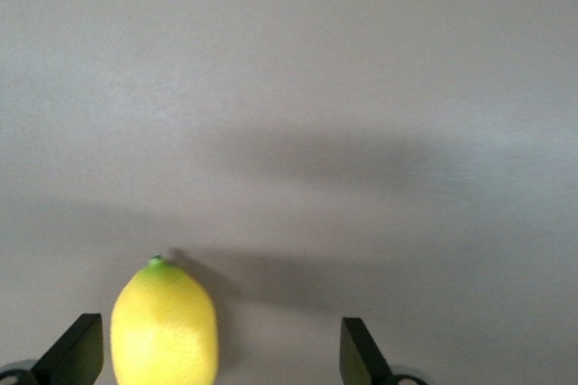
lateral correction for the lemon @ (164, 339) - left
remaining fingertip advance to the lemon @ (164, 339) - 1.9 inches
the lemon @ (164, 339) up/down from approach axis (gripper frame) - down 1.0 inches
